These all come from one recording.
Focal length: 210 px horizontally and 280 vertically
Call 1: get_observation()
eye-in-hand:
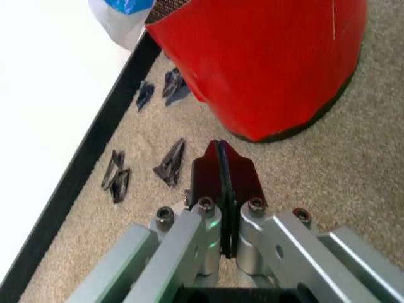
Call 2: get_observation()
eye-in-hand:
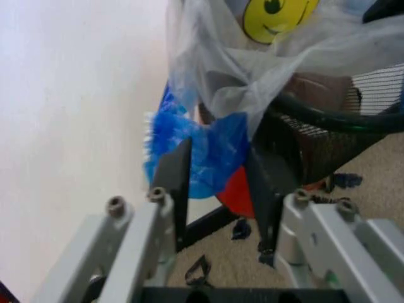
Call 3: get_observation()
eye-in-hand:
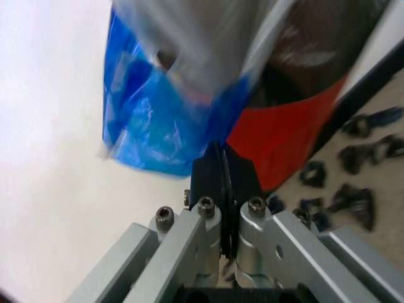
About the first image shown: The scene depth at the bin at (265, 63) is 155 mm.
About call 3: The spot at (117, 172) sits 464 mm from the camera.
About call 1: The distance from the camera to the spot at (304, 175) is 204 mm.
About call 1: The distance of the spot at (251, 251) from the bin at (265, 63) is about 109 mm.
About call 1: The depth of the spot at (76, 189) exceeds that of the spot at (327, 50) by 303 mm.
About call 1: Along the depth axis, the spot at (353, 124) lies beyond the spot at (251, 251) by 101 mm.
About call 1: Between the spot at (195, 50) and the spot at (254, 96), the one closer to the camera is the spot at (195, 50).
